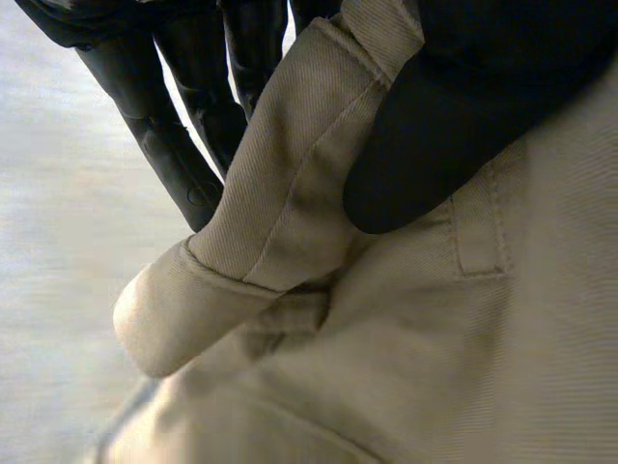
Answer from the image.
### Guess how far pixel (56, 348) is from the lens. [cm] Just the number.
51.6

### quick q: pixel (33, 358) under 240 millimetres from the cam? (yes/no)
no

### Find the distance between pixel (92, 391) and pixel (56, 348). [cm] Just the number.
7.8

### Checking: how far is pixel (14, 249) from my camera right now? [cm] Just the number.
55.5

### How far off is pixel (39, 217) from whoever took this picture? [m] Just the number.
0.573

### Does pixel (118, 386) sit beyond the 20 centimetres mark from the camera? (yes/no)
yes

